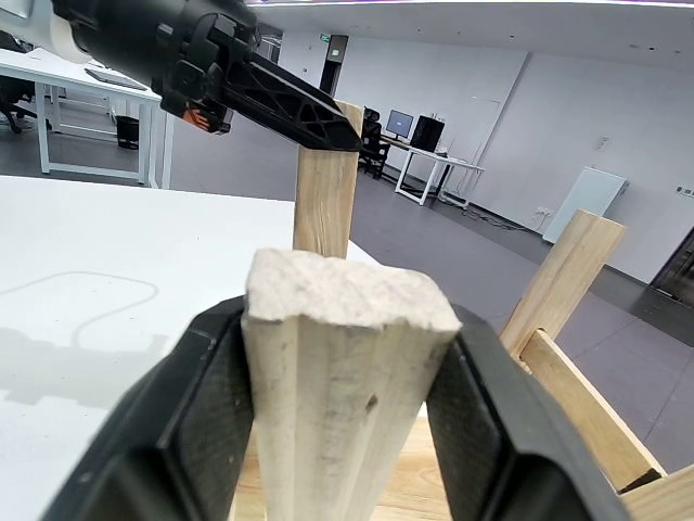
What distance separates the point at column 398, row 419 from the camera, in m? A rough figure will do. around 0.08 meters
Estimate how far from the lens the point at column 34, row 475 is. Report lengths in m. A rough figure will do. around 0.20 meters
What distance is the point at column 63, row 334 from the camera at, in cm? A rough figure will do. around 30 centimeters
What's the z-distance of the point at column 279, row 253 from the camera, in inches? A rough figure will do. around 3 inches
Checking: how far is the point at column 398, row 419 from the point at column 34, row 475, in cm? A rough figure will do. around 25 centimeters
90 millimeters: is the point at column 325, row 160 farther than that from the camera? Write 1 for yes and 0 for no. 1
